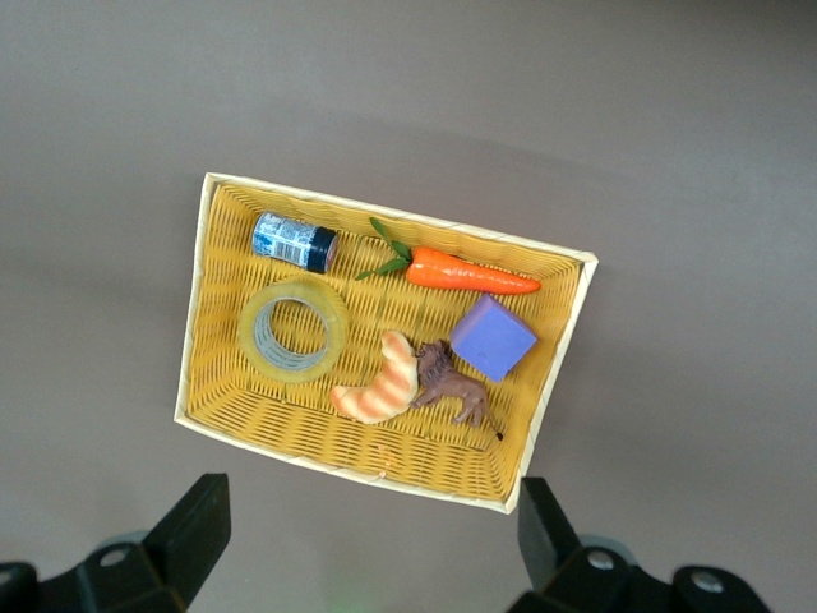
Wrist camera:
1. Working rightmost-first in the camera view, which should be grasped before the other, the carrot @ [429, 267] or the tape @ [276, 363]?
the carrot
2. In a photo editor, should I drag the carrot @ [429, 267] left or right to bring it horizontally closer to the tape @ [276, 363]?
left
3. If you convert top-origin pixel y to y-up coordinates using y' = height - y, which has the smaller y', the tape @ [276, 363] or the carrot @ [429, 267]?
the tape
